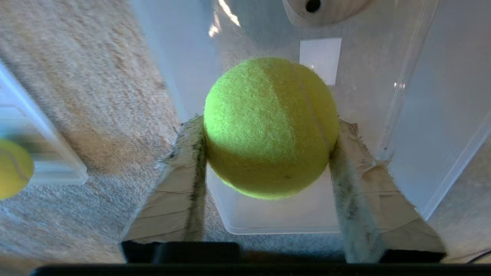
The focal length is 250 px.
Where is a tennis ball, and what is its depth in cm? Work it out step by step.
Position in the image: (16, 161)
Edge pixels: (16, 144), (16, 193)
Size in the image = 193 - 144 = 49 px
Physical size ≈ 5.4 cm
Depth = focal length * physical size / size in the image = 250 * 5.4 / 49 = 27.6 cm
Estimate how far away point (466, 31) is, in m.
0.171
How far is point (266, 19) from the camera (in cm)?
17.4
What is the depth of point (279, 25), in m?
0.176
